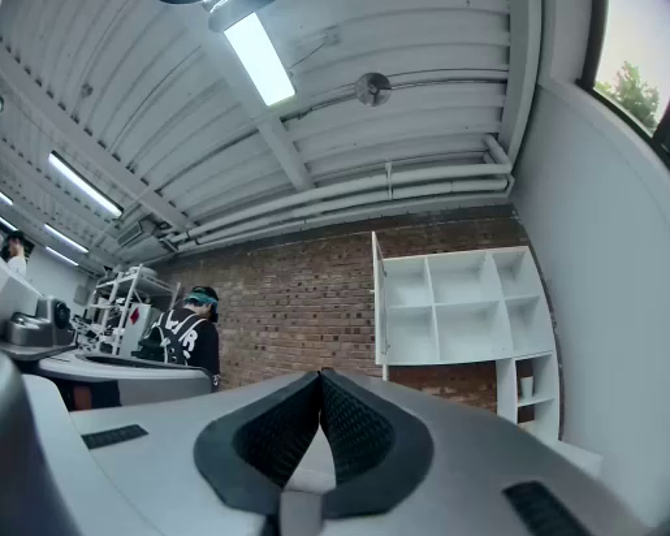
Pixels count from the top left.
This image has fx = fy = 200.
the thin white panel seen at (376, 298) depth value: 0.9 m
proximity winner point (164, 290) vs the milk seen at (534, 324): Milk not visible
